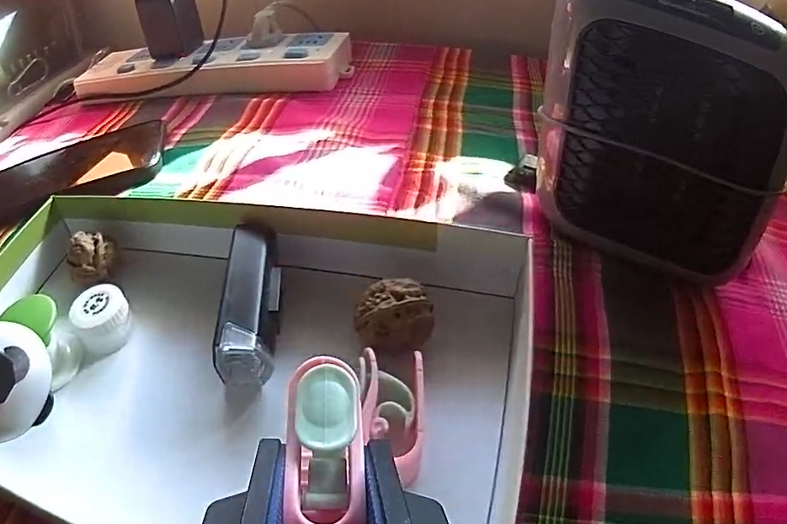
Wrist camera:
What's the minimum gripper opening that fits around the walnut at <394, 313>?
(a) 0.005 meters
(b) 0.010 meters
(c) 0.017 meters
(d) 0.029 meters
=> d
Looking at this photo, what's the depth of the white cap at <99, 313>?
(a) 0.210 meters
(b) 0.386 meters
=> a
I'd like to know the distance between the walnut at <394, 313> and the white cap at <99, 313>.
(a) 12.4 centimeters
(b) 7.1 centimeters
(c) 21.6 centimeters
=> a
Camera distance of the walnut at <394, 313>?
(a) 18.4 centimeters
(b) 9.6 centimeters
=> a
